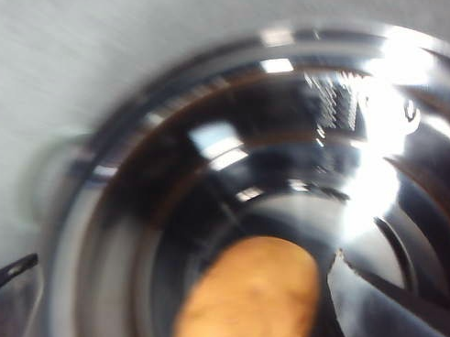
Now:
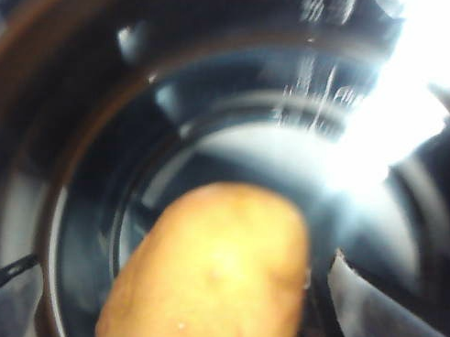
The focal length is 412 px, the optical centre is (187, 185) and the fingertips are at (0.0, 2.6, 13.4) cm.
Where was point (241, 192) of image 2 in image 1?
[274, 242]
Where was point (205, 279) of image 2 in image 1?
[248, 294]
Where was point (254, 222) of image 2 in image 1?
[281, 260]
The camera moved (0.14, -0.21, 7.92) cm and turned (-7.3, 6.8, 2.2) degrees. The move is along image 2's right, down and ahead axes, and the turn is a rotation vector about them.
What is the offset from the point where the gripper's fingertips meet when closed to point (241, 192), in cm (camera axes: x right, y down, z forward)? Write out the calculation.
In image 1: (274, 242)
Lens distortion: small
With the camera's turn undone = (274, 242) rotated by (7.3, -6.8, -2.2) degrees = (224, 186)
Parallax in x = 224 - 241 = -17 px
Pixels from centre = 224 - 187 = 37 px
Depth = (focal length · move right - pixels from centre · move ahead) / parallax = (412 · 0.14 - 37 · 7.92) / (-17) = (57.68 - 293.04) / (-17) = -235.36 / (-17) = 13.8 cm
Right of the camera = (x - centre x) · depth / focal length = (241 - 187) · 13.8 / 412 = 1.8 cm
Down from the camera = (y - centre y) · depth / focal length = (192 - 185) · 13.8 / 412 = 0.2 cm
From the fingertips = (right, down, depth) - fingertips = (1.8, 0.2, 13.8) - (0.0, 2.6, 13.4) = (1.8, -2.4, 0.4) cm
Between the fingers? no
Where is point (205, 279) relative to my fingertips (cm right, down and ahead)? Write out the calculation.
In image 1: (248, 294)
Lens distortion: small
With the camera's turn undone = (248, 294) rotated by (7.3, -6.8, -2.2) degrees = (201, 237)
Parallax in y = 237 - 279 = -42 px
Pixels from centre = 237 - 185 = 52 px
Depth = (focal length · move down - pixels from centre · move ahead) / parallax = (412 · (-0.21) - 52 · 7.92) / (-42) = (-86.52 - 411.84) / (-42) = -498.36 / (-42) = 11.9 cm
Right of the camera = (x - centre x) · depth / focal length = (205 - 187) · 11.9 / 412 = 0.5 cm
Down from the camera = (y - centre y) · depth / focal length = (279 - 185) · 11.9 / 412 = 2.7 cm
From the fingertips = (right, down, depth) - fingertips = (0.5, 2.7, 11.9) - (0.0, 2.6, 13.4) = (0.5, 0.1, -1.5) cm
Between the fingers? yes
